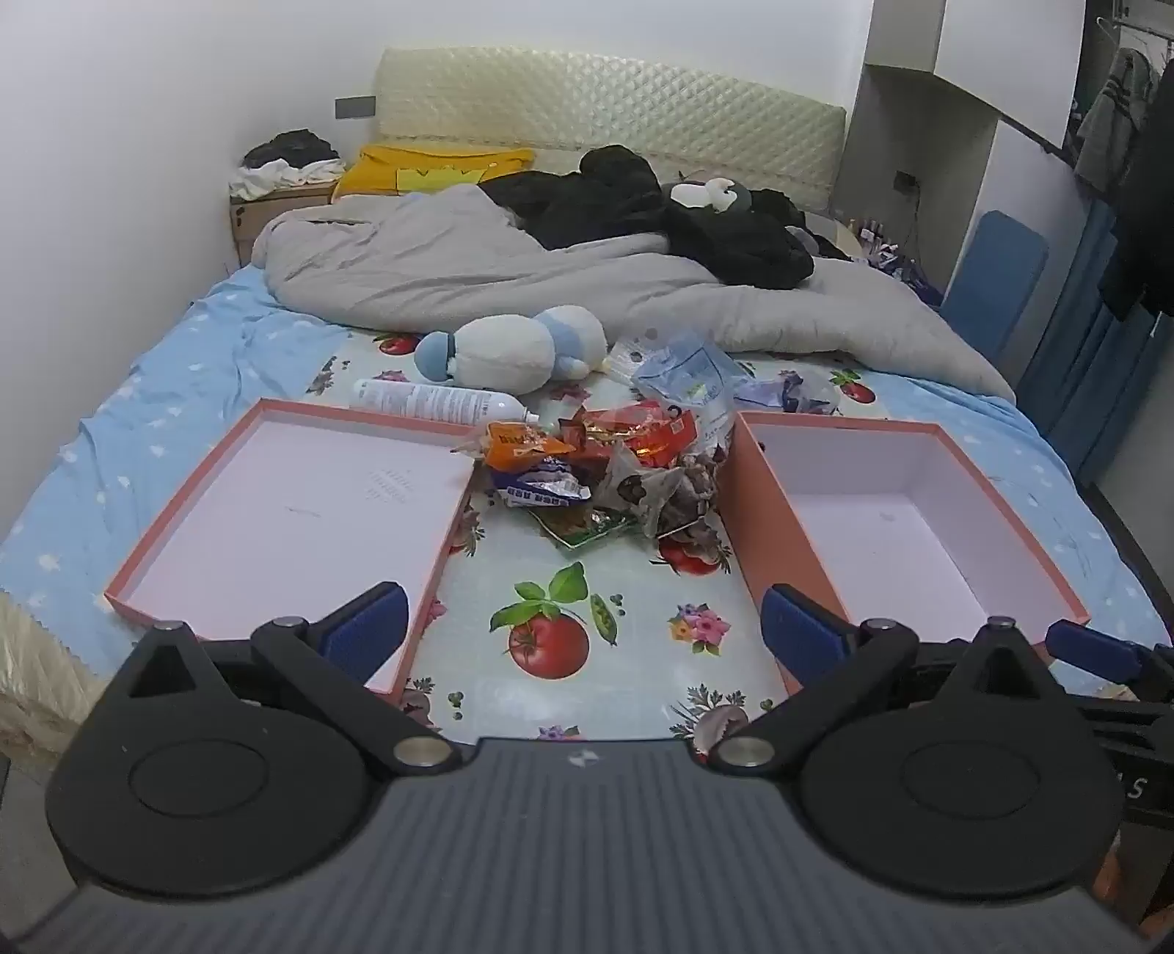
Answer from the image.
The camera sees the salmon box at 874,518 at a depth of 62.9 cm.
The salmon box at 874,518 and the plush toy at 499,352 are 51.2 cm apart.
